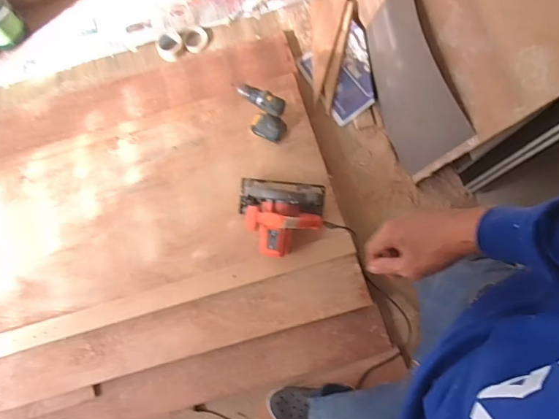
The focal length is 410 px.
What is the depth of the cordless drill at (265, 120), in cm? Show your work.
Edges: (256, 87), (276, 143)
Physical span ≈ 19.5 cm
Apparent span = √((276 − 256)² + (143 − 87)²) = 59 px
Distance = focal length × physical span / apparent span = 410 × 19.5 / 59 = 135.5 cm
